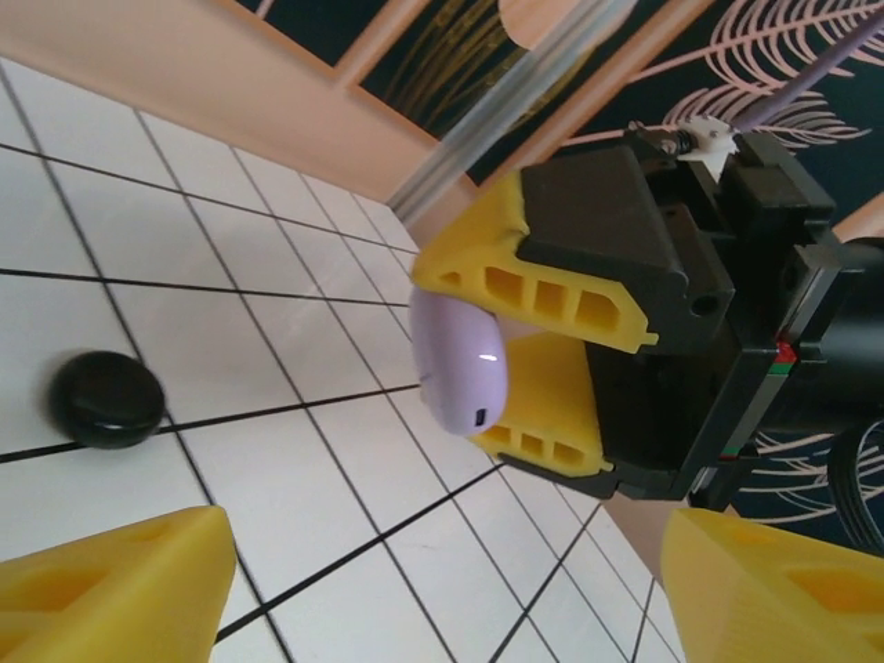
Query: Checking: how far is the lilac charging case at (x=456, y=334) from my camera right now?
[a] 9.6 centimetres
[b] 14.3 centimetres
Result: b
Query: how long is the lilac charging case at (x=456, y=334) actually, not in the image
[a] 7.2 centimetres
[b] 13.3 centimetres
[c] 3.9 centimetres
[d] 24.7 centimetres
Result: c
Query: For a two-finger grasp, how wide is the lilac charging case at (x=456, y=334)?
[a] 2.4 centimetres
[b] 3.8 centimetres
Result: a
